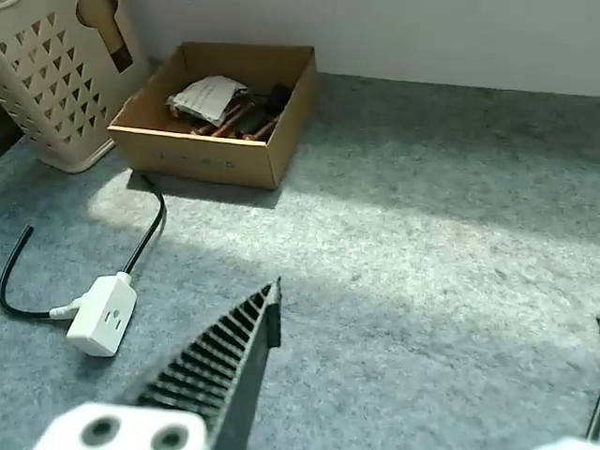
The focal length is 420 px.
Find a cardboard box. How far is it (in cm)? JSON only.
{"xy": [155, 142], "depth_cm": 35.9}
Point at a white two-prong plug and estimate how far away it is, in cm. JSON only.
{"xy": [103, 311], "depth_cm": 27.1}
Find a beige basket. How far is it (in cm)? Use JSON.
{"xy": [63, 88], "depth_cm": 37.1}
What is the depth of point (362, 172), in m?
0.37
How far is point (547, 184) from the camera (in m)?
0.34
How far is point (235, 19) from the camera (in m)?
0.46
